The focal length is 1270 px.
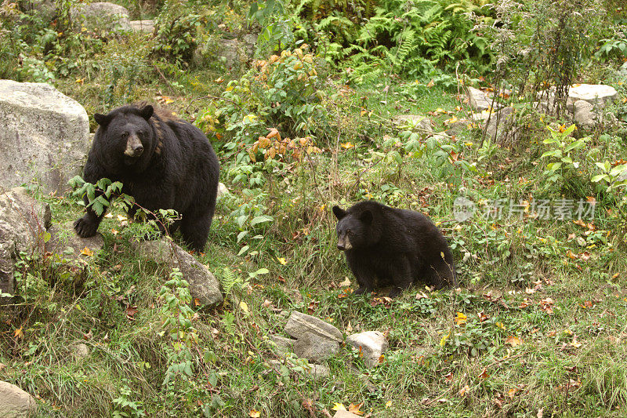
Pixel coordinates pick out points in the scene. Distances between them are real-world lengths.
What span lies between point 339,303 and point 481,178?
4022mm

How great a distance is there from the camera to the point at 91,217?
1193 cm

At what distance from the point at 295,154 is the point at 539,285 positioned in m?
3.64

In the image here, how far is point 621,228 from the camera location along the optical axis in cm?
1459

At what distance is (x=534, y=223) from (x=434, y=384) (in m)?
4.57

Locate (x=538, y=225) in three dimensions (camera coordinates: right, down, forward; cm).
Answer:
(272, 20, 1534)

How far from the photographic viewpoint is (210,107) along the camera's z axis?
58.5 ft

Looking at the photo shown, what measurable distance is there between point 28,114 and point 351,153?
15.5ft

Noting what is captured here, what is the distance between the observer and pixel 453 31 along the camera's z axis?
2323cm

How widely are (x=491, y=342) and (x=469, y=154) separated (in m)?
6.11

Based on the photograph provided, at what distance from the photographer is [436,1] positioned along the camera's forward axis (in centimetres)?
2359

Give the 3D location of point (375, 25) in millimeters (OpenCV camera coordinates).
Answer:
(1128, -3319, 22937)

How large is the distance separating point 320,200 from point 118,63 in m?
4.50

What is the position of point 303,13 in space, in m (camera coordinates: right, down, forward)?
(-0.18, -3.61, 23.44)

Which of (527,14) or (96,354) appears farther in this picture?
(527,14)

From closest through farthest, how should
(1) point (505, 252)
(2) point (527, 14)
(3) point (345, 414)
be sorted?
(3) point (345, 414) → (1) point (505, 252) → (2) point (527, 14)

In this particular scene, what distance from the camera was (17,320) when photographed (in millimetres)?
10492

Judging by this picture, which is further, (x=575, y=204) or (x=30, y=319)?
(x=575, y=204)

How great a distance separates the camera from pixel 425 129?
18.1 meters

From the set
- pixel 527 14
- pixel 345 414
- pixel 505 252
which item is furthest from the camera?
pixel 527 14

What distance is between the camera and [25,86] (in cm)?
1566

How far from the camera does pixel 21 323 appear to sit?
10.5 meters

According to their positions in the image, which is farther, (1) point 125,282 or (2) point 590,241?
(2) point 590,241
